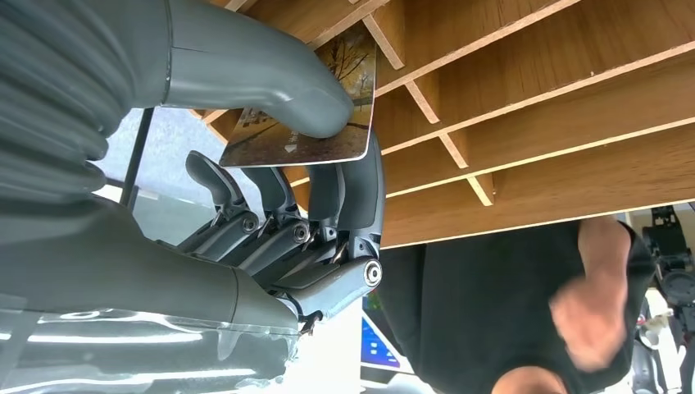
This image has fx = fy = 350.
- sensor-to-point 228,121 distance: 16.0 centimeters
